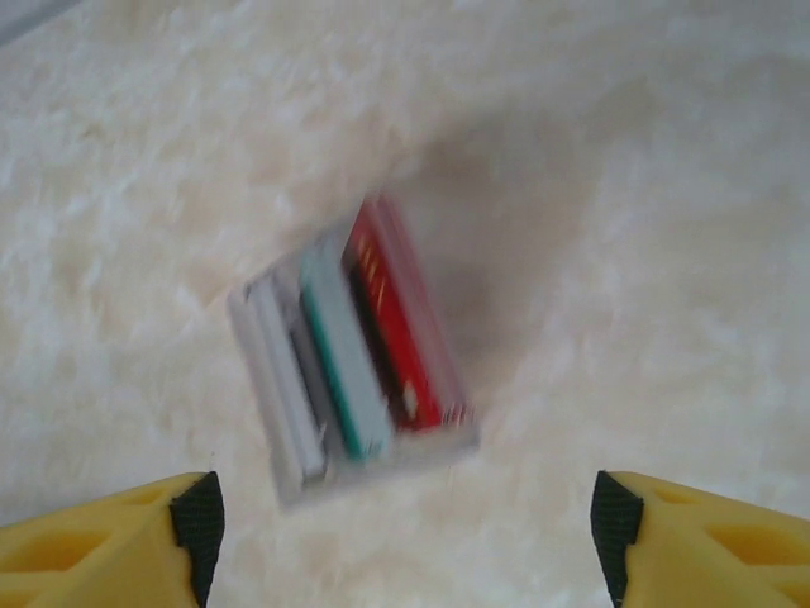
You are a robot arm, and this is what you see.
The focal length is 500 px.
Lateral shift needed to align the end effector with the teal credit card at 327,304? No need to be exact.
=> The off-center distance of the teal credit card at 327,304 from the gripper centerline is 0.03 m to the left.
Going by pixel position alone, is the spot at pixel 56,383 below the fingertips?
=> No.
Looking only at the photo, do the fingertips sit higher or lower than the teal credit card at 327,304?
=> The fingertips are lower in the photo.
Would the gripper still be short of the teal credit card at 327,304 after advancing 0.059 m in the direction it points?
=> yes
